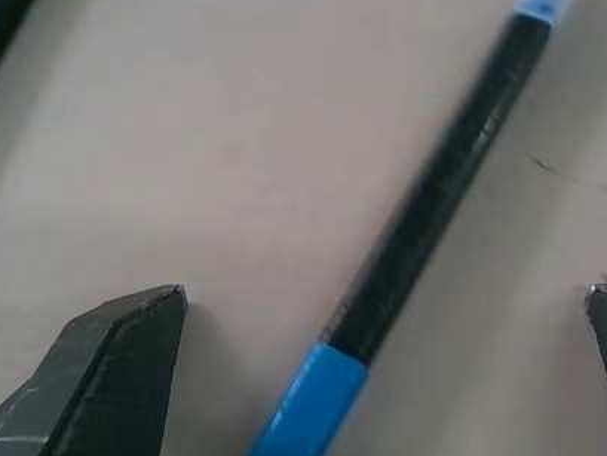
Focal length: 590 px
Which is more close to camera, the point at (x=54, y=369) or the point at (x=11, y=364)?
the point at (x=54, y=369)
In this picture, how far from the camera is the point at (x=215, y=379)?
roughly 10 centimetres
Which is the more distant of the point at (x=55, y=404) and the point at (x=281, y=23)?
the point at (x=281, y=23)
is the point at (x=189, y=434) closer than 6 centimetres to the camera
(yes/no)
no
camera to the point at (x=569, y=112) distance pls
roughly 11 centimetres
